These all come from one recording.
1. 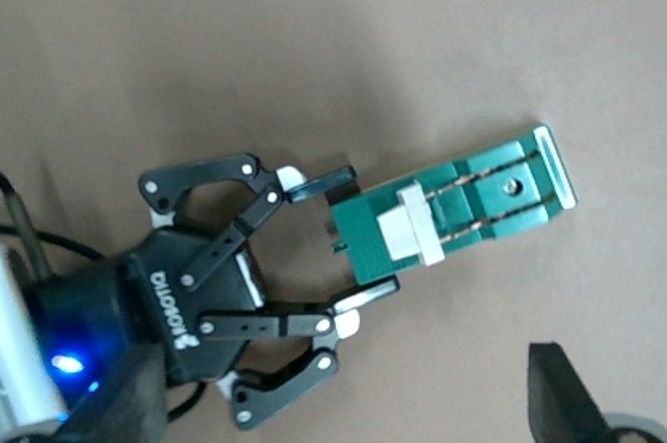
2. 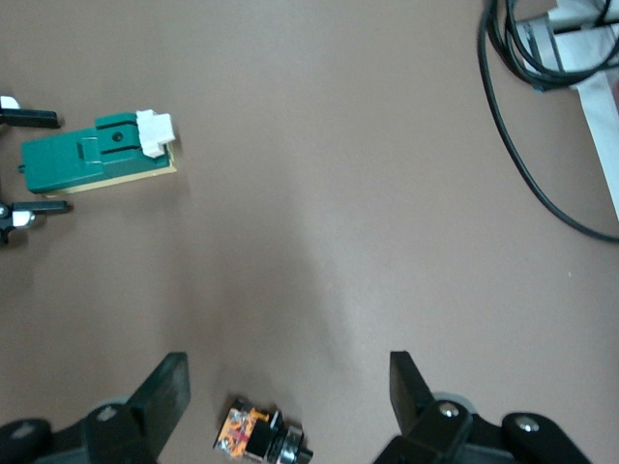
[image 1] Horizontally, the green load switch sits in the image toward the right.
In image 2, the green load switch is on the left.
